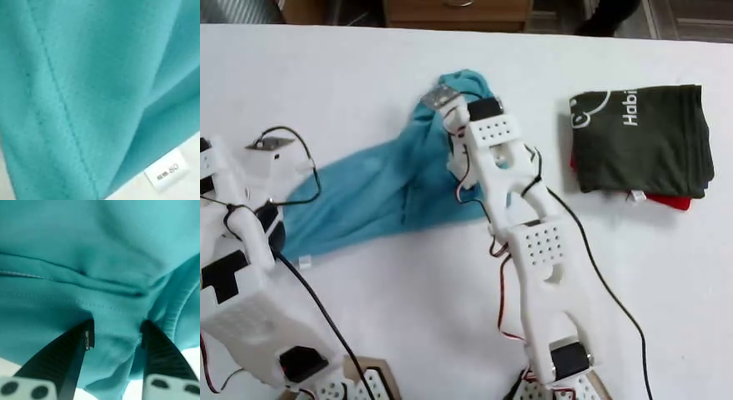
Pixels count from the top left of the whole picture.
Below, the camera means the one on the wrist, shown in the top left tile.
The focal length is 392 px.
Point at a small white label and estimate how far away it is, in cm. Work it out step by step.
Position in the image: (168, 169)
Edges: (150, 182), (185, 158)
Size in the image = √((185 - 150)² + (182 - 158)²) = 42 px
Actual size ≈ 1.9 cm
Distance from the camera = focal length × actual size / size in the image = 392 × 1.9 / 42 = 17.7 cm
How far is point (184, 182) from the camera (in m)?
0.185
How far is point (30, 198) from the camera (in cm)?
11.0
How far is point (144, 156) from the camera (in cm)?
14.0
